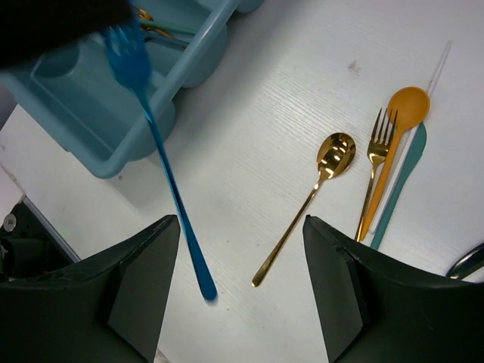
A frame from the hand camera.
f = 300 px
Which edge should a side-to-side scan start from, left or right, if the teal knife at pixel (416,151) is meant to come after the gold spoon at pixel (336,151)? left
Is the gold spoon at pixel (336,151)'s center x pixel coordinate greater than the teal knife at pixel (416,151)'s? no
